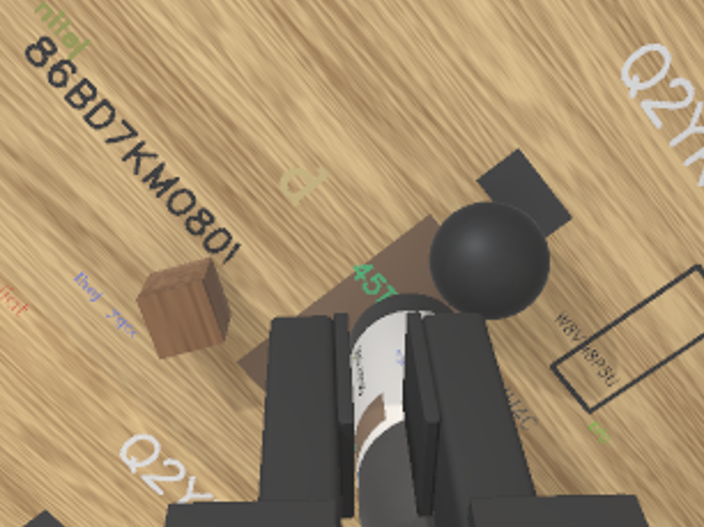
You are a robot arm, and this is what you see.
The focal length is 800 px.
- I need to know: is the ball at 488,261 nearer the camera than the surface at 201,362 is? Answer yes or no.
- Yes.
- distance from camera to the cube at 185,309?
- 0.271 m.
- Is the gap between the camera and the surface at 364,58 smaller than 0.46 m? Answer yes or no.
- Yes.
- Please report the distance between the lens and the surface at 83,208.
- 0.281 m.
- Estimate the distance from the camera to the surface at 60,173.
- 0.276 m.
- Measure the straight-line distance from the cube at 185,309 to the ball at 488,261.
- 0.102 m.
